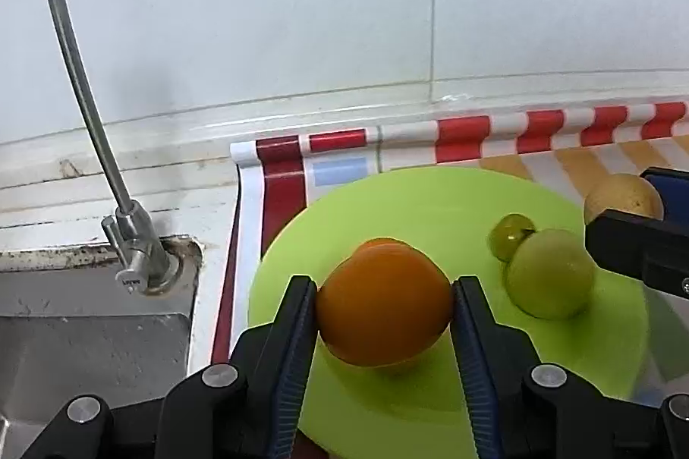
If the orange @ (386, 303) drifted to the right in the image, would it gain clearance from the small green fruit @ (550, 272)? Answer in JSON.
Answer:
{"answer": "no"}
Is it true or false that the small green fruit @ (550, 272) lies on the side of the orange @ (386, 303) opposite the left? Answer in JSON.
Answer:
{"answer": "true"}
